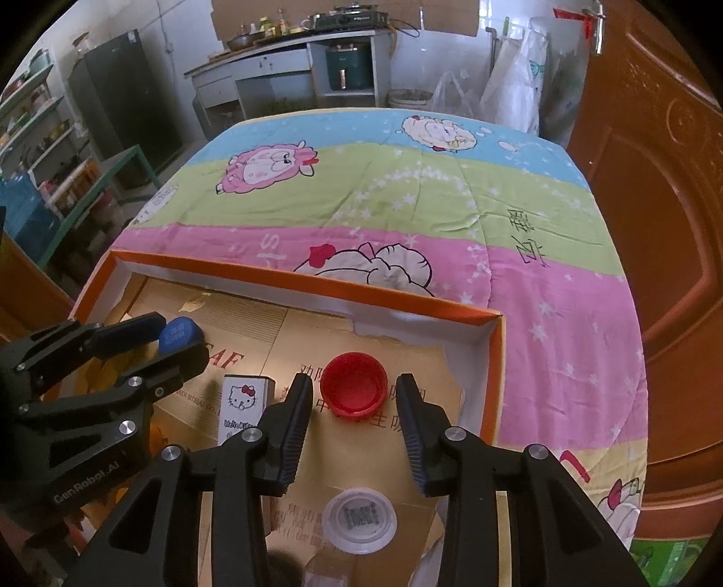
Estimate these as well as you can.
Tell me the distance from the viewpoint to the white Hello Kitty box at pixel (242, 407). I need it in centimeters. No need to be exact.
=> 11 centimeters
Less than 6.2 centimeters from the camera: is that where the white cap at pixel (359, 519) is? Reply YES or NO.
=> NO
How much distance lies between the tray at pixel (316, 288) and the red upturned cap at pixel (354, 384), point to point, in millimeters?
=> 49 millimeters
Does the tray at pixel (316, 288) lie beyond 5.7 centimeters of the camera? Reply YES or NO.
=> YES
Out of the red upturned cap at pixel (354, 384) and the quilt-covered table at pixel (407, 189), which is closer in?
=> the red upturned cap
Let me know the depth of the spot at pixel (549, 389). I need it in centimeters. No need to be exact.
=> 12 centimeters
